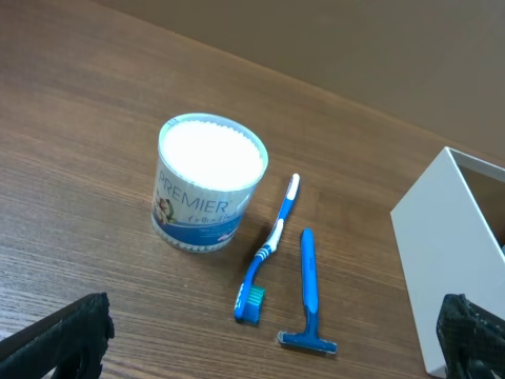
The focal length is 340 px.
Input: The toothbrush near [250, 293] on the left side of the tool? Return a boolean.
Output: true
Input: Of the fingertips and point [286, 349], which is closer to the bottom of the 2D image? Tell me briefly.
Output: Point [286, 349] is nearer the bottom of the 2D image than the fingertips.
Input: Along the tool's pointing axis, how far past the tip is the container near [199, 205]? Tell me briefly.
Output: Something like 13.5 centimeters.
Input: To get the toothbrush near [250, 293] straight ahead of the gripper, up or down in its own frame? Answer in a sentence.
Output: Go down.
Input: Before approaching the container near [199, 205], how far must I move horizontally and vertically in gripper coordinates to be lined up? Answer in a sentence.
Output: You'd move 5.3 centimeters to the left and 4.1 centimeters down.
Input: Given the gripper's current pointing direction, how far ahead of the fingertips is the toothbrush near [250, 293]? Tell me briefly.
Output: Estimated 12.4 centimeters.
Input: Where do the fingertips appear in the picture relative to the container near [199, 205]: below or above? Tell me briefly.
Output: The fingertips appear below the container near [199, 205] in the picture.
